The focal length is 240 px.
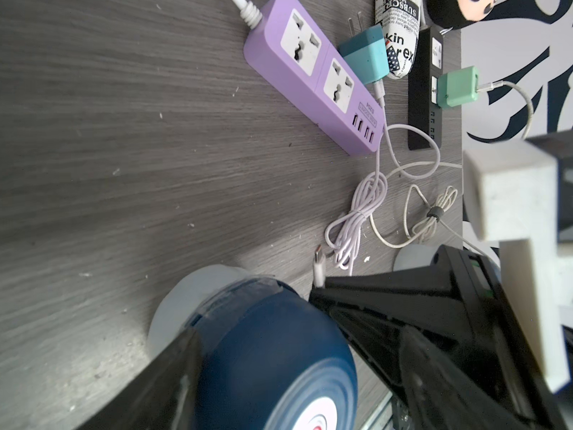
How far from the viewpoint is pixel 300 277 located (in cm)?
24.0

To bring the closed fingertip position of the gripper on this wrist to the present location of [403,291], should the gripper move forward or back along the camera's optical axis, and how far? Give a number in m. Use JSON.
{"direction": "forward", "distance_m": 0.034}

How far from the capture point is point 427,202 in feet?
1.336

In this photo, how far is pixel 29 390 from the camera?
13.0 cm

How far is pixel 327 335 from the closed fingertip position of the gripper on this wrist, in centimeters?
1.3

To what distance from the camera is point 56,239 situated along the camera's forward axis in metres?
0.131

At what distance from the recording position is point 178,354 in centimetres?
8.1

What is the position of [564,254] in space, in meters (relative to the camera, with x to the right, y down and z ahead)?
(0.092, 0.012, 0.076)

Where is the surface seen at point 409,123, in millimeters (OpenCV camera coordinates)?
(185, -129, 350)

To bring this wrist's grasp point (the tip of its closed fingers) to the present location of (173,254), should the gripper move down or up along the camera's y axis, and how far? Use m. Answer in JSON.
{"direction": "up", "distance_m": 0.023}

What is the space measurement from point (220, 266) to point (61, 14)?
0.525ft

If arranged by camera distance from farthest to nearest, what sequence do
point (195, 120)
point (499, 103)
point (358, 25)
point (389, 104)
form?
point (499, 103)
point (389, 104)
point (358, 25)
point (195, 120)

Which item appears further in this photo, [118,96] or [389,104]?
[389,104]

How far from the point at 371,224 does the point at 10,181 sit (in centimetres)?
30.9

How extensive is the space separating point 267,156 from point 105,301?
0.472 ft

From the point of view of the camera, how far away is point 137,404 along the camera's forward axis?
64 millimetres

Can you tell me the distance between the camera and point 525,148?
79 mm

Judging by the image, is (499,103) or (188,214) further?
(499,103)

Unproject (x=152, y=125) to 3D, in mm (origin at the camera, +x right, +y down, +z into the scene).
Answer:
(-84, -53, 153)

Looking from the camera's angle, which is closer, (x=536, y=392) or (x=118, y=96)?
(x=536, y=392)

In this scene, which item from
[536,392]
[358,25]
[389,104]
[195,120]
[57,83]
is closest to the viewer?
[536,392]

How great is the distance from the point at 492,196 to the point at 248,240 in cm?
16.1

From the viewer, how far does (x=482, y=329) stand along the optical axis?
0.104 m

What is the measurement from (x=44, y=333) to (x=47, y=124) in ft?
0.331

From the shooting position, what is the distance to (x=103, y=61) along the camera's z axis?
0.136m

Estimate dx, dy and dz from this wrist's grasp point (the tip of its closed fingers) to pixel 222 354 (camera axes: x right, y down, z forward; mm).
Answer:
(-27, 1, -6)

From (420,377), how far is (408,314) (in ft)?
0.126
